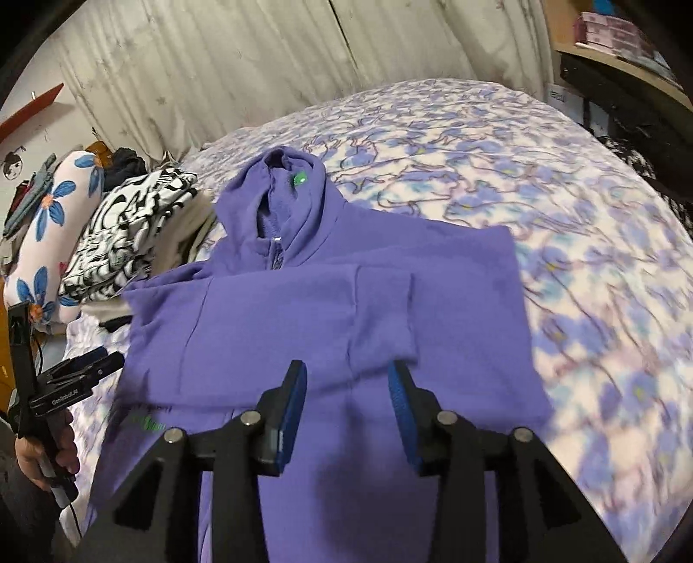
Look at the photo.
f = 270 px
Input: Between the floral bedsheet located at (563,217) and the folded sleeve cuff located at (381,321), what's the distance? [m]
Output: I'd say 0.273 m.
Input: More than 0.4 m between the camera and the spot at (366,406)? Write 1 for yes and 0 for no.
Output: 0
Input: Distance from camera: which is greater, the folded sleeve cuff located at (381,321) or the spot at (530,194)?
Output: the spot at (530,194)
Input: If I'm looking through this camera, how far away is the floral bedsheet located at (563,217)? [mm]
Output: About 240 mm.
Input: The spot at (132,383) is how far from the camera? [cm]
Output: I'd say 24.6 cm.
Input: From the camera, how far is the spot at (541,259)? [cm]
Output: The camera is 22.2 cm from the spot at (541,259).
